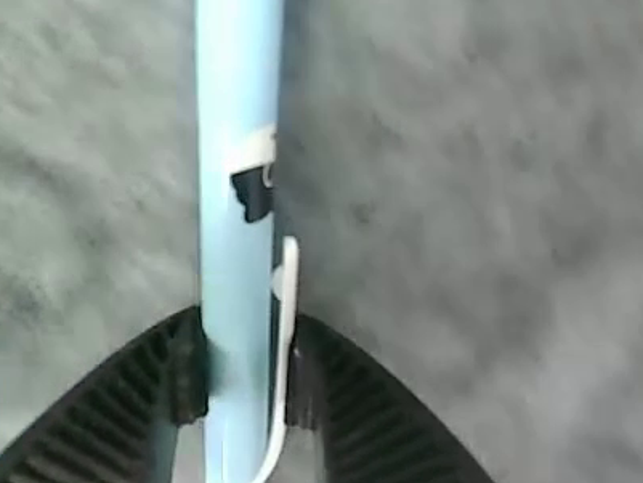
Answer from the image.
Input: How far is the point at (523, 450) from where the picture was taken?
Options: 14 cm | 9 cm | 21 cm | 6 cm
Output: 14 cm
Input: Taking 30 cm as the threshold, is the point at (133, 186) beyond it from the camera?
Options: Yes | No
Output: No
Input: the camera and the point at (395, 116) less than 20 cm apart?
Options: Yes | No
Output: Yes
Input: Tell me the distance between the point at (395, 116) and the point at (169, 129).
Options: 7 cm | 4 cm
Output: 4 cm
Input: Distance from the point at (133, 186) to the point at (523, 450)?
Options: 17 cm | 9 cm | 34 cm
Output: 9 cm
